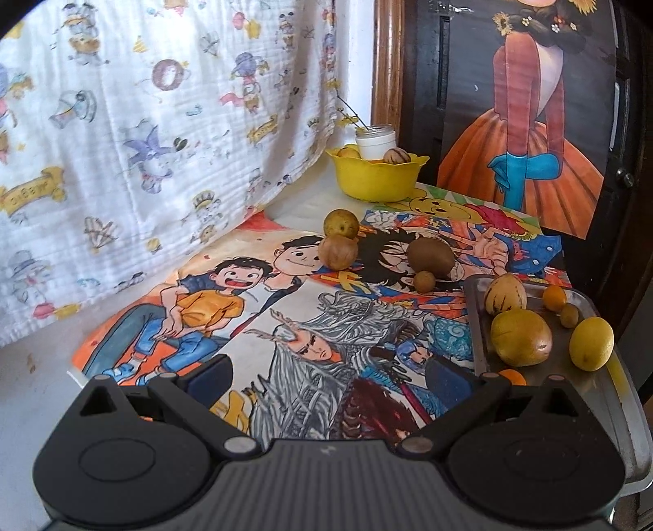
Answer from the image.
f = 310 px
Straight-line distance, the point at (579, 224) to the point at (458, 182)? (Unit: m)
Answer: 0.469 meters.
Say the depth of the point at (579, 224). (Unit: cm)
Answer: 75.6 centimeters.
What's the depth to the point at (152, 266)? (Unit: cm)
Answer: 27.4 centimeters.
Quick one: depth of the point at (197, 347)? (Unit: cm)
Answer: 25.2 centimeters.
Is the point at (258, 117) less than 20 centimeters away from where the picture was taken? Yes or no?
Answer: No.
